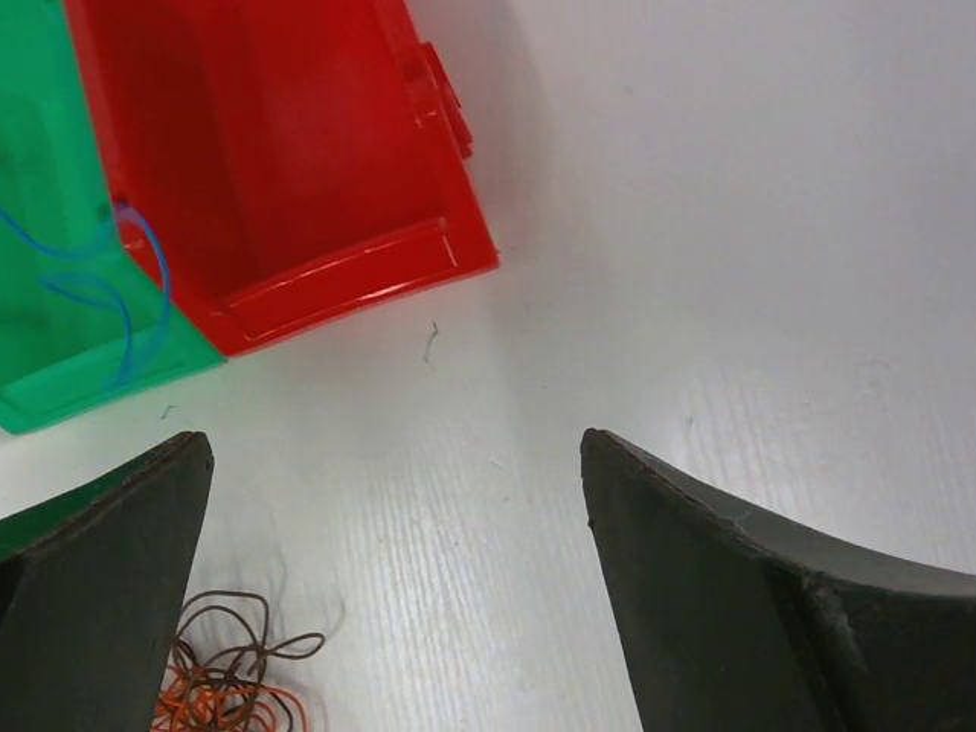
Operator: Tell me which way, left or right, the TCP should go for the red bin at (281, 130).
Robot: Left.
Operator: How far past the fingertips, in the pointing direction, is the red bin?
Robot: 0.192 m.
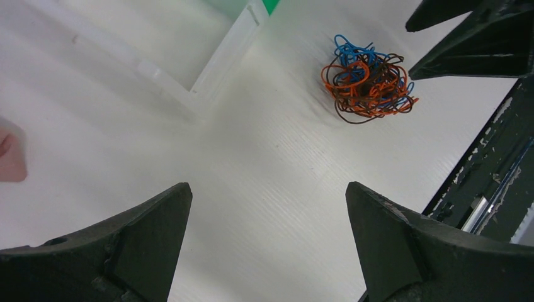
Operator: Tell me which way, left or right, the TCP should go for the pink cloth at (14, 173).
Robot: Left.
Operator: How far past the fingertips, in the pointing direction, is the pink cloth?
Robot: 0.055 m.
